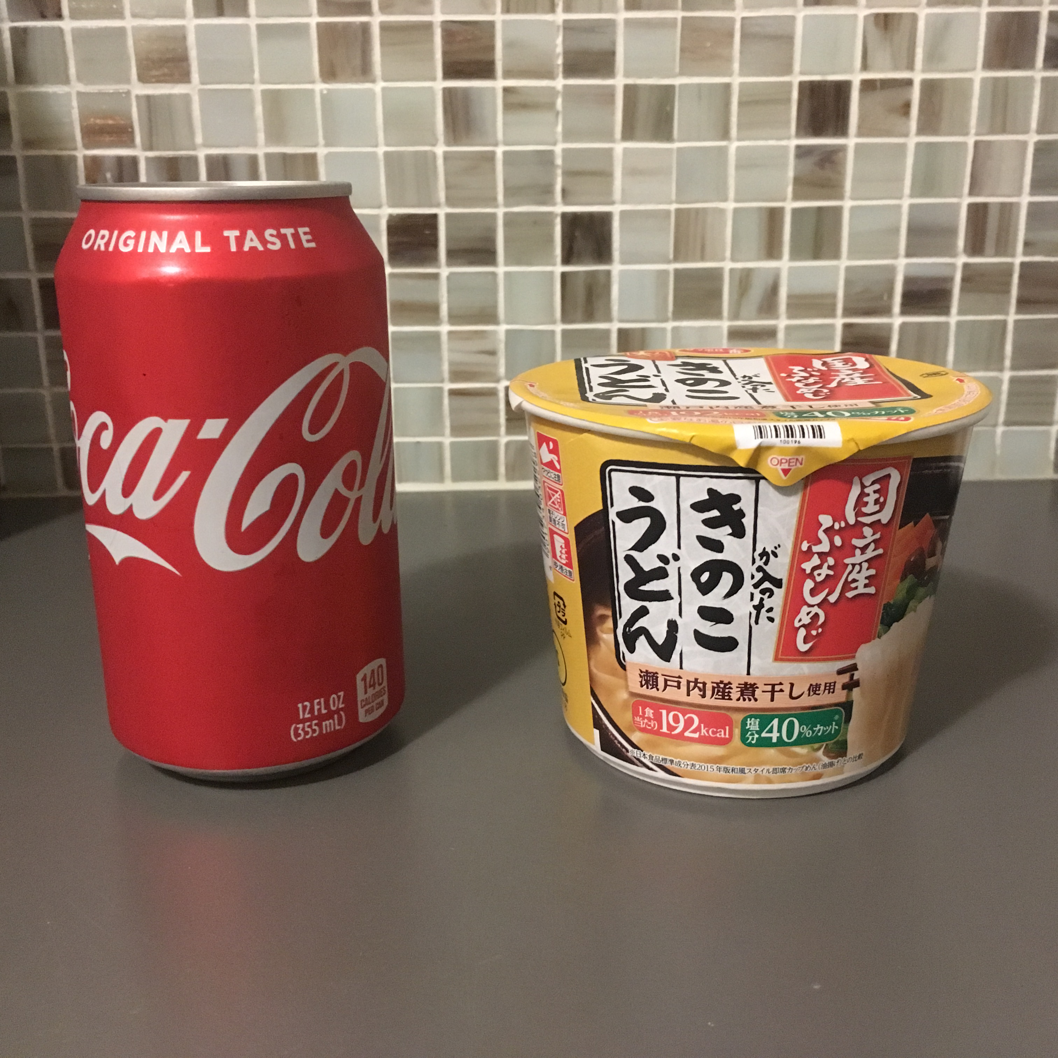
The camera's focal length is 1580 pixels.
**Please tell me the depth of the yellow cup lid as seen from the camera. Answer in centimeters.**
33.3

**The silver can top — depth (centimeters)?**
31.0

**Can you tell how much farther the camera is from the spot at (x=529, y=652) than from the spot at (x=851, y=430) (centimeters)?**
10.5

